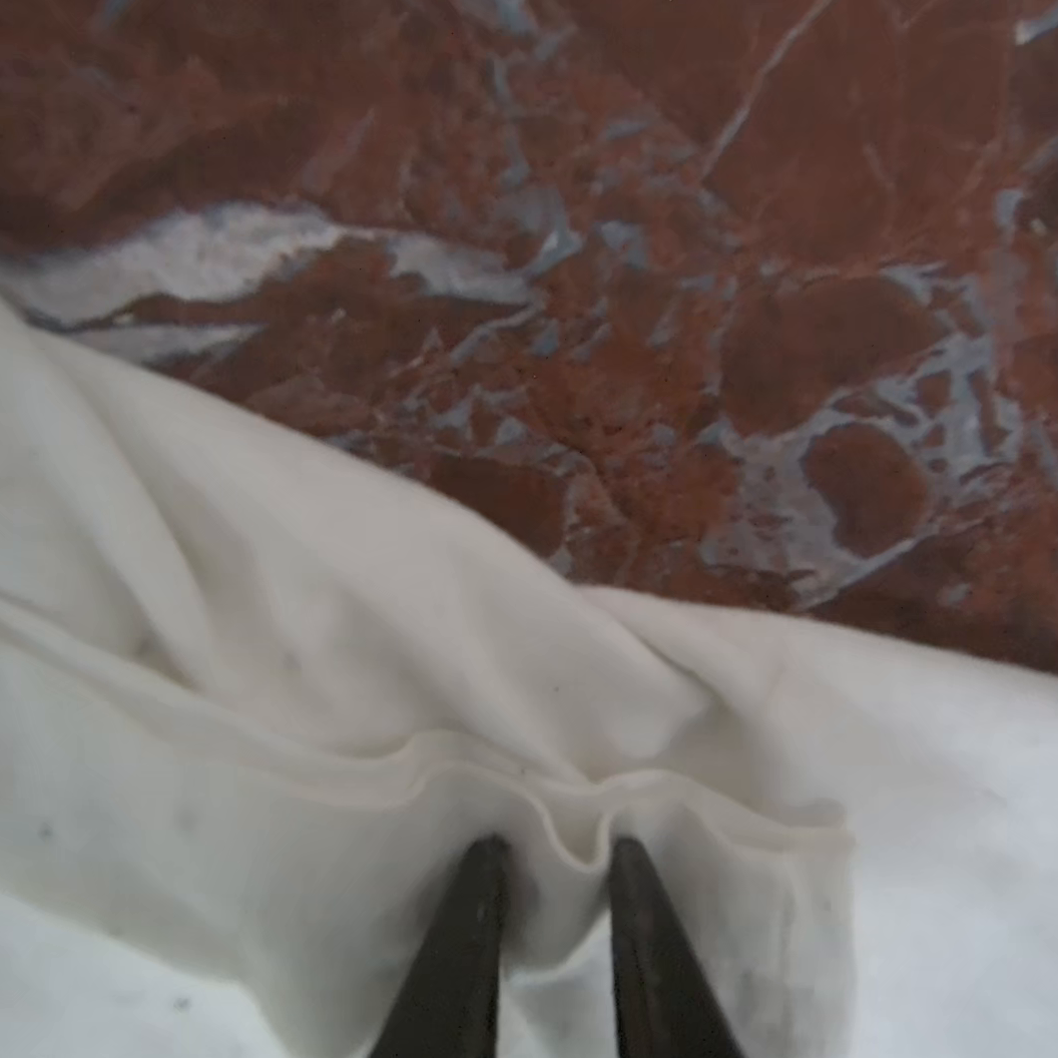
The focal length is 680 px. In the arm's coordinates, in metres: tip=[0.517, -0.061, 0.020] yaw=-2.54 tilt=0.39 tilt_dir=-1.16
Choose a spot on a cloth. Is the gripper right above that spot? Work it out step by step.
Cloth: pixel (1055, 866)
Where the gripper would land: (549, 888)
Error right in the image ≈ 0.076 m
Error up in the image ≈ -0.001 m
Image right, in the arm's axes = (cos(yaw), sin(yaw)) = (cos(-2.54), sin(-2.54)) = (-0.824, -0.566)
Image up, in the arm's axes = (-sin(yaw), cos(yaw)) = (0.566, -0.824)
Move = error right · image right + error up · image up = 0.076 · (-0.824, -0.566) + (-0.001) · (0.566, -0.824) = (-0.063, -0.042) m
Goal = tip + move = (0.517, -0.061) + (-0.063, -0.042) = (0.454, -0.103) m
Length of the move = √((-0.063)² + (-0.042)²) = 0.076 m
Lined up (within 0.02 m)? 0.076 ≥ 0.02, so no
